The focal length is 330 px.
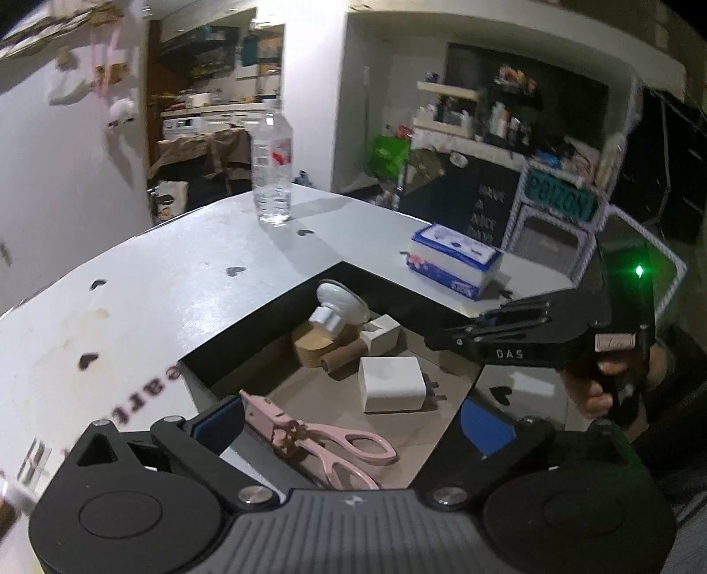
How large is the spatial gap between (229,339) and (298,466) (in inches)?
4.37

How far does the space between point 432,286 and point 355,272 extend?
0.157 meters

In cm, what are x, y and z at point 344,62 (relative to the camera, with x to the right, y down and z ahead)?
(-4.3, -137.9, 135.2)

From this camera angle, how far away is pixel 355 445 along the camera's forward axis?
0.247m

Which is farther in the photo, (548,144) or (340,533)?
(548,144)

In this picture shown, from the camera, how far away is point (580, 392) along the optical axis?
0.208m

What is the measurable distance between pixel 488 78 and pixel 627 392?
1.850m

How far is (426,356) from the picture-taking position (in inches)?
12.80

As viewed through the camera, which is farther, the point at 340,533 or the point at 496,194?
the point at 496,194

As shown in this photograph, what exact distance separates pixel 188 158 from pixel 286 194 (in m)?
0.707

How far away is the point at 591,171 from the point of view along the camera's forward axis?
3.794 ft

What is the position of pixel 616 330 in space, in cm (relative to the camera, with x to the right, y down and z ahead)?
(17.3, 0.5, 16.6)

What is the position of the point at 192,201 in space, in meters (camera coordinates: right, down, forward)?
(-0.573, -0.434, 1.028)

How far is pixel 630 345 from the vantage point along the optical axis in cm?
16.2

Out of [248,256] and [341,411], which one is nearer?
[341,411]

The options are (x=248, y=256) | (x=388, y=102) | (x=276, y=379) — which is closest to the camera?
(x=276, y=379)

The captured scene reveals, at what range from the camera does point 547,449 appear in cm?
7.9

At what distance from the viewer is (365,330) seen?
30.8 centimetres

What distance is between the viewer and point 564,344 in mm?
177

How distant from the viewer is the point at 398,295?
31.3 cm

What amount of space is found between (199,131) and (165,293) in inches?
97.06

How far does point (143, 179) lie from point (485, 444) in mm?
1259

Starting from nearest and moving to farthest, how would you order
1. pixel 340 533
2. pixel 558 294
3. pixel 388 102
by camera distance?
1. pixel 340 533
2. pixel 558 294
3. pixel 388 102
